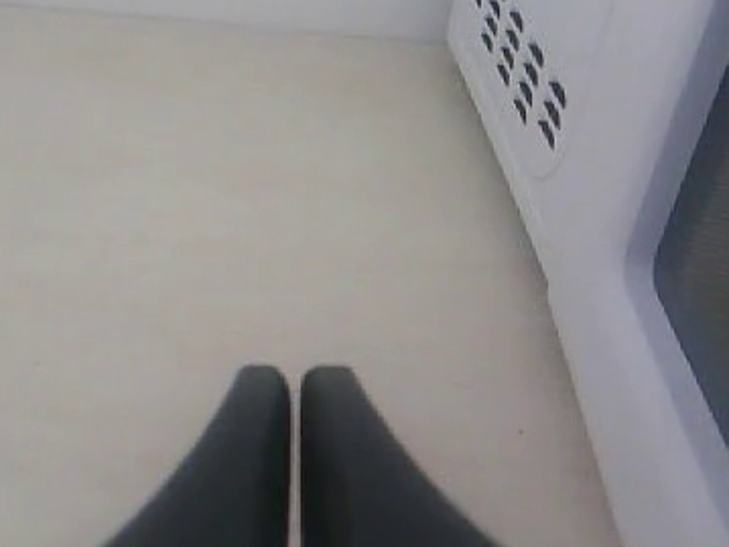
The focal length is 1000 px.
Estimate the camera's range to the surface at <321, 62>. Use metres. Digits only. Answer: 0.636
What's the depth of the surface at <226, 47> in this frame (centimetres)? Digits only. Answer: 63.5
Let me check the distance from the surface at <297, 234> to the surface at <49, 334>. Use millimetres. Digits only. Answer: 130
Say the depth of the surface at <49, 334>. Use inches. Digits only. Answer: 15.6
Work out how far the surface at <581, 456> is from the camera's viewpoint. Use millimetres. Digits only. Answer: 384
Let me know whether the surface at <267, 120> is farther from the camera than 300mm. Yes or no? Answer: Yes.
